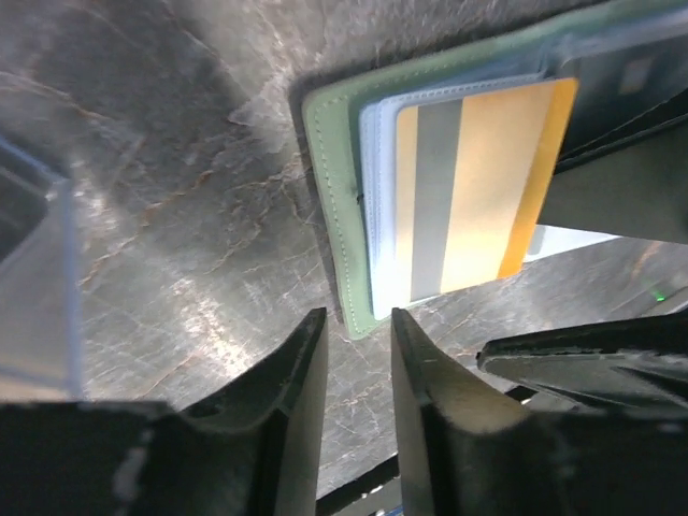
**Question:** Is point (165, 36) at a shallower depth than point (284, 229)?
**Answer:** Yep

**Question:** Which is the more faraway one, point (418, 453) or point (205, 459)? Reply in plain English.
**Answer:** Point (418, 453), I'd say.

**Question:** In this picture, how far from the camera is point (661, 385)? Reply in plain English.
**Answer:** Depth: 110 millimeters.

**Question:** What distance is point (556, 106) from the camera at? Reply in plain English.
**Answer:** It's roughly 137 millimeters from the lens.

